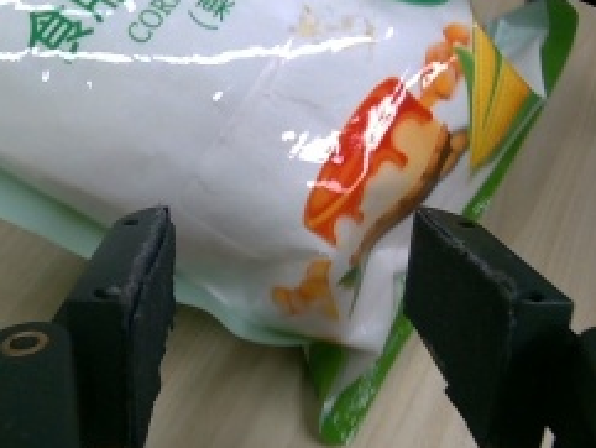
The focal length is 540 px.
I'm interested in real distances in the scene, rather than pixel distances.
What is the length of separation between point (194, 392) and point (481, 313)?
10.3cm

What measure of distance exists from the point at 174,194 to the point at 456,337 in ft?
0.177

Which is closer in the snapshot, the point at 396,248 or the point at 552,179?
the point at 396,248

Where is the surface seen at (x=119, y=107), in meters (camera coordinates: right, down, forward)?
(-0.037, -0.024, 0.107)

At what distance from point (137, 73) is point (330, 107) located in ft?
0.132

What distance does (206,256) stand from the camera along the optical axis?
4.38 inches

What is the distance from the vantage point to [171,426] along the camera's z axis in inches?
5.96

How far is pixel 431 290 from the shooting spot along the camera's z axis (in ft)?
0.311

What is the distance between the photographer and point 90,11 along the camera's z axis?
0.105m

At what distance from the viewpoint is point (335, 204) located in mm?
121

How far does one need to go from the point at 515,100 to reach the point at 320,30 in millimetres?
70

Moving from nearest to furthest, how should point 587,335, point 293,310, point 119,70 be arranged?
point 587,335 → point 119,70 → point 293,310

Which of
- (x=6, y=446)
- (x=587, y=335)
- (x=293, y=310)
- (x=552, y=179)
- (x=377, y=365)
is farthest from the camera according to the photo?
(x=552, y=179)

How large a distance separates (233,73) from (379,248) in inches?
2.00

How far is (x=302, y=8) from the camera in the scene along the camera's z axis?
11.6 cm

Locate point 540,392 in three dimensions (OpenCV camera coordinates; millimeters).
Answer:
(33, 23, 77)

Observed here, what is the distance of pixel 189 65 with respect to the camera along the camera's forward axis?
0.360 feet

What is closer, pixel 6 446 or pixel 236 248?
pixel 6 446

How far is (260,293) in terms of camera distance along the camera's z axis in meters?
0.129

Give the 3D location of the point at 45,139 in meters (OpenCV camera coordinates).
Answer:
(-0.052, -0.017, 0.105)

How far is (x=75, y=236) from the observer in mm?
106

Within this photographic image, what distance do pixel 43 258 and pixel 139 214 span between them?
0.322 ft
